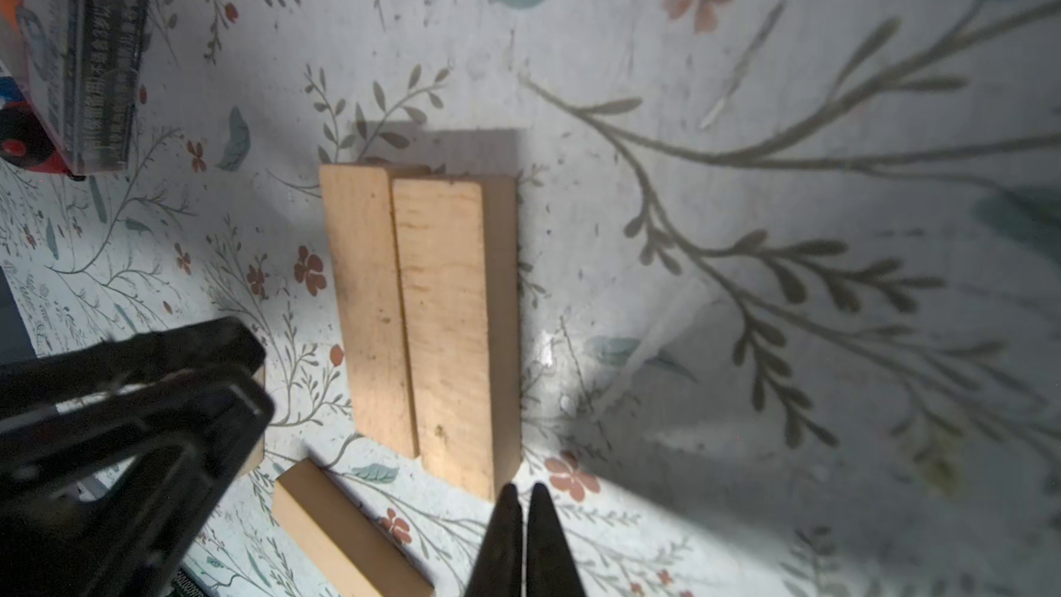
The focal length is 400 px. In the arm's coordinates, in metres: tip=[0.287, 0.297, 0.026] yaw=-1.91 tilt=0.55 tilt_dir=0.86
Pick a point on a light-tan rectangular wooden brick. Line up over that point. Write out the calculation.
Light-tan rectangular wooden brick: pixel (456, 217)
Where the gripper would land: (550, 462)
Gap right in the image ~ -0.015 m
Gap up in the image ~ 0.063 m
Image right, in the arm's axes = (cos(yaw), sin(yaw)) = (cos(-1.91), sin(-1.91)) = (-0.333, -0.943)
Image up, in the arm's axes = (-sin(yaw), cos(yaw)) = (0.943, -0.333)
Move = gap right * image right + gap up * image up = -0.015 * (-0.333, -0.943) + 0.063 * (0.943, -0.333) = (0.064, -0.007) m
Target = tip + move = (0.287, 0.297) + (0.064, -0.007) = (0.351, 0.290) m
Length of the move = sqrt(0.064**2 + (-0.007)**2) = 0.064 m
Lined up before moving (within 0.02 m)? 0.064 >= 0.02, so no
